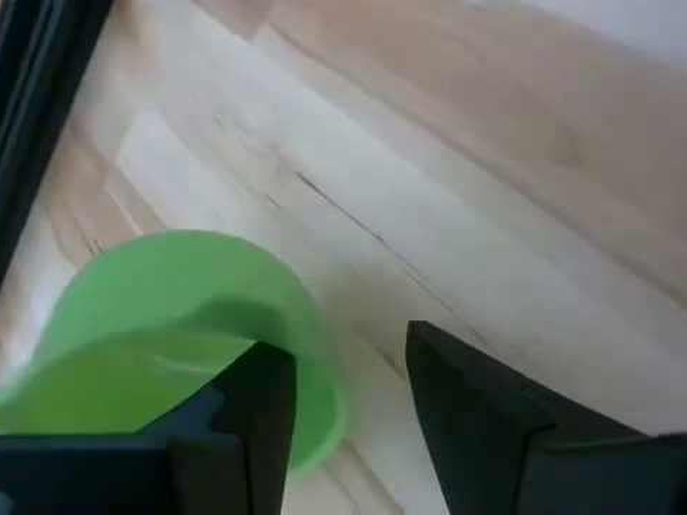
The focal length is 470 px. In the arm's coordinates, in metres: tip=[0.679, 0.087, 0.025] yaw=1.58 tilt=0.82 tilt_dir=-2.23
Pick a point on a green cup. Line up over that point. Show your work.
Green cup: at (193, 319)
Going straight down, the gripper lands at: (385, 340)
Offset right in the picture ≈ -0.016 m
Offset up in the picture ≈ 0.006 m
Picture right, in the arm's axes = (cos(yaw), sin(yaw)) = (cos(1.58), sin(1.58)) = (-0.009, 1.000)
Picture up, in the arm's axes = (-sin(yaw), cos(yaw)) = (-1.000, -0.009)
Move = offset right × picture right + offset up × picture up = -0.016 × (-0.009, 1.000) + 0.006 × (-1.000, -0.009) = (-0.006, -0.016) m
Goal = tip + move = (0.679, 0.087) + (-0.006, -0.016) = (0.673, 0.071) m
Length of the move = √((-0.006)² + (-0.016)²) = 0.017 m
Lined up to begin with (within 0.02 m)? 0.017 < 0.02, so yes
